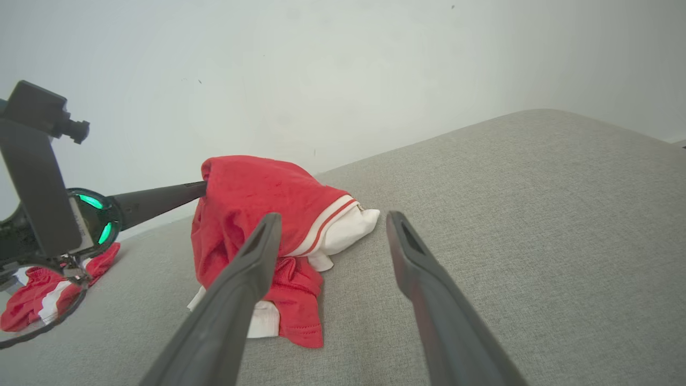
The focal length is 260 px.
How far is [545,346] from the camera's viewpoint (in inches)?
6.67

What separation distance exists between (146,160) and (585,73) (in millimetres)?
1112

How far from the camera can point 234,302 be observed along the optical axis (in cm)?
7.1

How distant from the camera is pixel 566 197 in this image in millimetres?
254

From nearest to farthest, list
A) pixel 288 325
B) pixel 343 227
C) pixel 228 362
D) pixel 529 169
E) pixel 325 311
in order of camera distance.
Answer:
1. pixel 228 362
2. pixel 288 325
3. pixel 325 311
4. pixel 343 227
5. pixel 529 169

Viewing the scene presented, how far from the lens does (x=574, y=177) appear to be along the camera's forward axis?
0.898 ft

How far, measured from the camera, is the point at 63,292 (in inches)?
15.91

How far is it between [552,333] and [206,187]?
0.967 ft

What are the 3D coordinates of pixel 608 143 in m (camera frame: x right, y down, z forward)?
(0.329, -0.084, 0.309)

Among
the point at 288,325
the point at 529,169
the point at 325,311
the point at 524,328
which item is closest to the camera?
the point at 524,328

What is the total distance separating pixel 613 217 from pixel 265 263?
29.6 cm

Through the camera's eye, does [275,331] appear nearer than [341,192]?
Yes

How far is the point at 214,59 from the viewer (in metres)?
0.575

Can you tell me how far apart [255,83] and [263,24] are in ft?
0.391

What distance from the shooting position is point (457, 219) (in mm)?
276

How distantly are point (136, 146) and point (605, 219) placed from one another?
92.0 cm

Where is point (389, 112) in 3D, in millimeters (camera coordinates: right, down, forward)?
(111, -239, 628)

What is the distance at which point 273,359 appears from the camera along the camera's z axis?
8.76 inches

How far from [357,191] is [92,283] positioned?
0.490 meters

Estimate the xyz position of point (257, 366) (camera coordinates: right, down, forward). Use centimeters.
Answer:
(-7.4, 13.4, 22.2)

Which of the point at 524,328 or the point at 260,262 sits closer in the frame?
the point at 260,262

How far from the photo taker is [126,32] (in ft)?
1.797

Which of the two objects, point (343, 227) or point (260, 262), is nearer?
point (260, 262)
